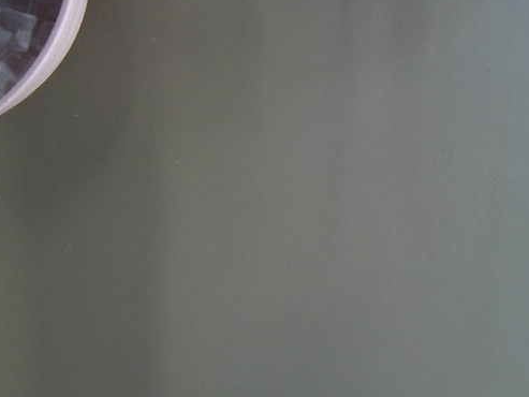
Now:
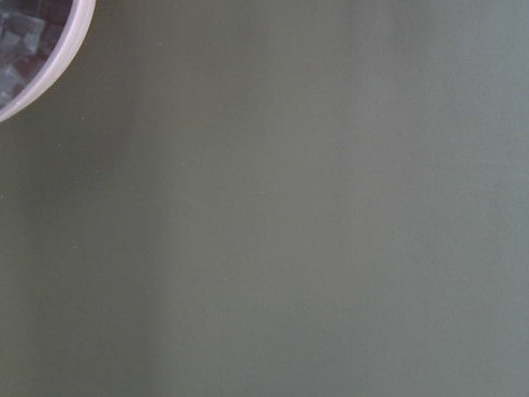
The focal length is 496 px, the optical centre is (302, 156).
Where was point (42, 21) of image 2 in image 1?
[34, 17]
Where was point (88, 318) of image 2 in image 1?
[83, 316]
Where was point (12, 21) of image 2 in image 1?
[3, 17]
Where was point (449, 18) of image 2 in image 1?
[446, 13]
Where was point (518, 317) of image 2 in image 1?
[516, 313]
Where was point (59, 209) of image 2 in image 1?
[53, 207]
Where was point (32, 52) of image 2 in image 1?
[24, 48]
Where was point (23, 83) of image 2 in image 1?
[14, 79]
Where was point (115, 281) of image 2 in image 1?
[110, 279]
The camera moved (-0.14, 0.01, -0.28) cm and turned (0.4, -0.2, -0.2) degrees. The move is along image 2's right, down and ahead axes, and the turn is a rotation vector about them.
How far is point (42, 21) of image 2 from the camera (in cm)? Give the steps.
In image 1: (34, 17)
Lens distortion: small
Corrected for the turn = (34, 17) rotated by (-0.4, 0.2, 0.2) degrees = (37, 20)
Shift in x = 37 - 42 = -5 px, too small to triangulate
Depth by eye: about 26.2 cm
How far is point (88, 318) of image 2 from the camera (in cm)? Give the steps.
In image 1: (83, 316)
Lens distortion: small
Corrected for the turn = (83, 316) rotated by (-0.4, 0.2, 0.2) degrees = (84, 319)
Shift in x = 84 - 88 = -4 px, too small to triangulate
Depth by eye: about 34.0 cm
